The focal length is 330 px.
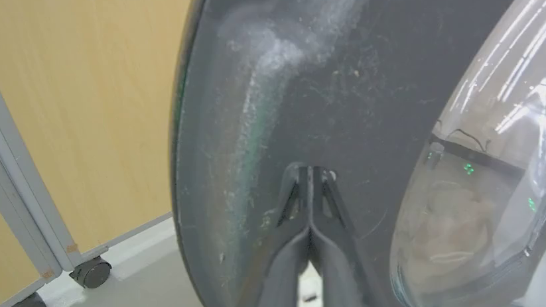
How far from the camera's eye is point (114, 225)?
855 millimetres

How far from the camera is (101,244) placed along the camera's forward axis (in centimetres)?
85.3

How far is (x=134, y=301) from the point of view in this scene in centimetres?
73.4

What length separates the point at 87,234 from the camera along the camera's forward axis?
2.699ft

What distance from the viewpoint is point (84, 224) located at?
803 mm

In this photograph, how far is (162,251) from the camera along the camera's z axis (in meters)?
0.86

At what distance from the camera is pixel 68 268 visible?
0.82m

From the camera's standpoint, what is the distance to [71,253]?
0.82m
